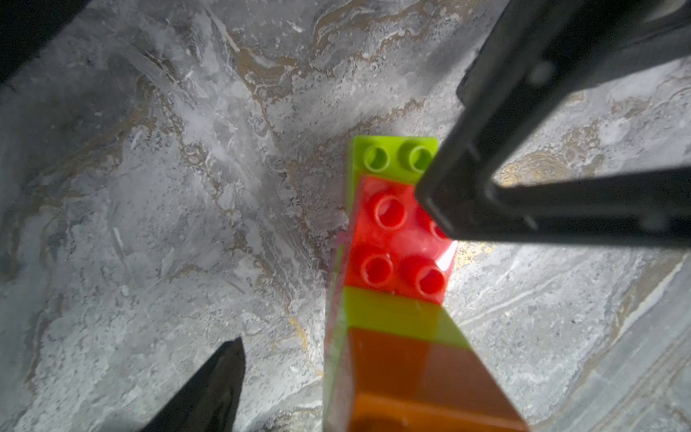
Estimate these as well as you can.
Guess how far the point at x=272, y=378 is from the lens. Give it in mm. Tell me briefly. The distance between the lens and the point at x=272, y=378 is 151mm.
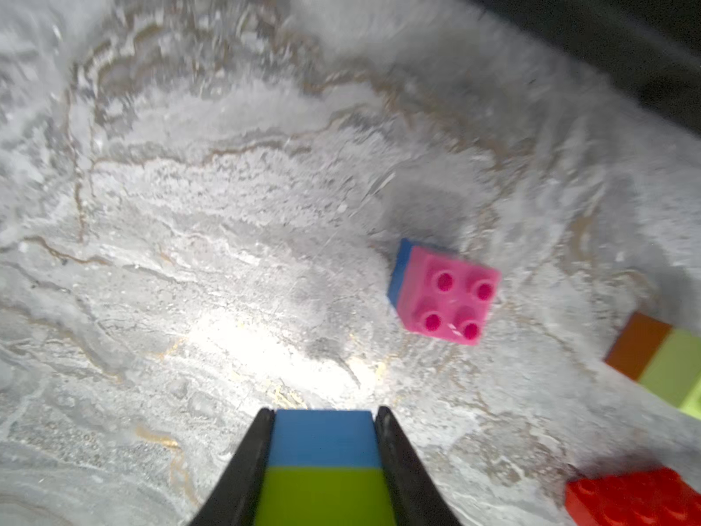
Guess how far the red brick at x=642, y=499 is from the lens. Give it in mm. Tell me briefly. The distance between the lens and the red brick at x=642, y=499 is 183mm.
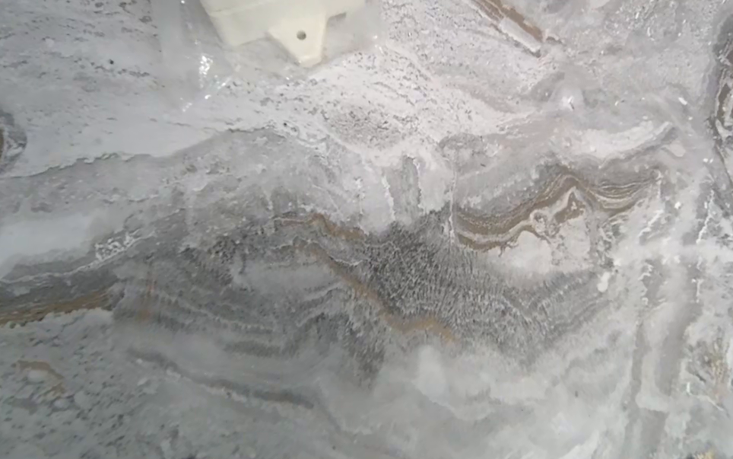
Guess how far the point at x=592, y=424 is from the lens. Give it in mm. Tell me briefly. The distance between the lens and the point at x=592, y=424 is 168mm.
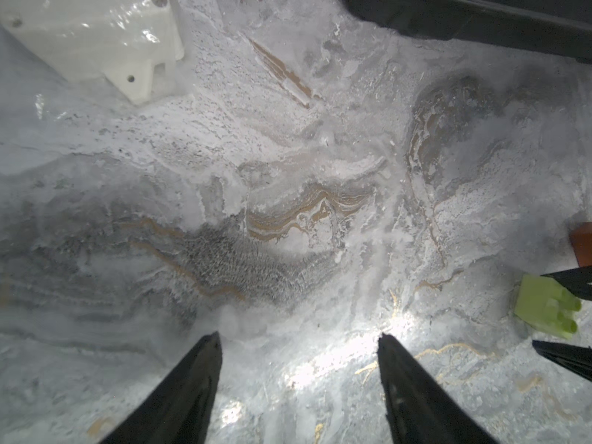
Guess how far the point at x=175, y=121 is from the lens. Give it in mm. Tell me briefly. The distance between the lens and the point at x=175, y=121 is 131mm.
